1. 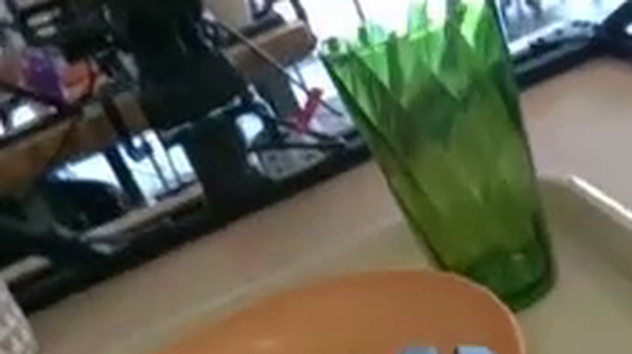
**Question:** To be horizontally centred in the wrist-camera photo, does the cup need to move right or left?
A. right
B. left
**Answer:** B

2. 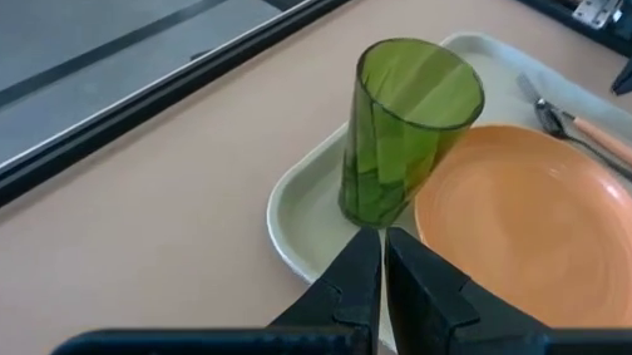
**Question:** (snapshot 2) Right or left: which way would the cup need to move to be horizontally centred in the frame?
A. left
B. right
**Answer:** A

